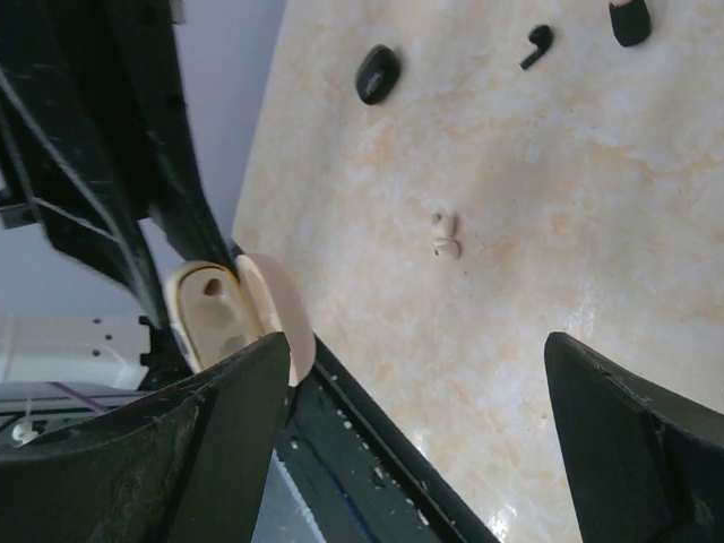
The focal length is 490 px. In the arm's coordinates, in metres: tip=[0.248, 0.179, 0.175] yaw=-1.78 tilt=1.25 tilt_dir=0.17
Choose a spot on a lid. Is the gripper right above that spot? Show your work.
Lid: at (279, 307)
Going straight down, the gripper lands at: (656, 357)
Gap right in the image ~ -0.048 m
Gap up in the image ~ 0.013 m
Image right, in the arm's axes = (cos(yaw), sin(yaw)) = (cos(-1.78), sin(-1.78)) = (-0.208, -0.978)
Image up, in the arm's axes = (-sin(yaw), cos(yaw)) = (0.978, -0.208)
Move = gap right * image right + gap up * image up = -0.048 * (-0.208, -0.978) + 0.013 * (0.978, -0.208) = (0.023, 0.044) m
New position = tip + move = (0.248, 0.179) + (0.023, 0.044) = (0.271, 0.223) m
Length of the move = sqrt(0.023**2 + 0.044**2) = 0.050 m
Lined up (within 0.02 m)? 0.050 >= 0.02, so no
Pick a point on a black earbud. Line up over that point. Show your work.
Black earbud: at (542, 41)
Going straight down, the gripper lands at: (656, 357)
Gap right in the image ~ -0.050 m
Gap up in the image ~ 0.211 m
Image right, in the arm's axes = (cos(yaw), sin(yaw)) = (cos(-1.78), sin(-1.78)) = (-0.208, -0.978)
Image up, in the arm's axes = (-sin(yaw), cos(yaw)) = (0.978, -0.208)
Move = gap right * image right + gap up * image up = -0.050 * (-0.208, -0.978) + 0.211 * (0.978, -0.208) = (0.217, 0.005) m
New position = tip + move = (0.248, 0.179) + (0.217, 0.005) = (0.465, 0.184) m
Length of the move = sqrt(0.217**2 + 0.005**2) = 0.217 m
Lined up to begin with (within 0.02 m)? 0.217 >= 0.02, so no
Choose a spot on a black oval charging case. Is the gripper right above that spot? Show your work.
Black oval charging case: at (378, 74)
Going straight down, the gripper lands at: (656, 357)
Gap right in the image ~ -0.222 m
Gap up in the image ~ 0.267 m
Image right, in the arm's axes = (cos(yaw), sin(yaw)) = (cos(-1.78), sin(-1.78)) = (-0.208, -0.978)
Image up, in the arm's axes = (-sin(yaw), cos(yaw)) = (0.978, -0.208)
Move = gap right * image right + gap up * image up = -0.222 * (-0.208, -0.978) + 0.267 * (0.978, -0.208) = (0.307, 0.162) m
New position = tip + move = (0.248, 0.179) + (0.307, 0.162) = (0.555, 0.341) m
Length of the move = sqrt(0.307**2 + 0.162**2) = 0.347 m
Lined up (within 0.02 m)? 0.347 >= 0.02, so no
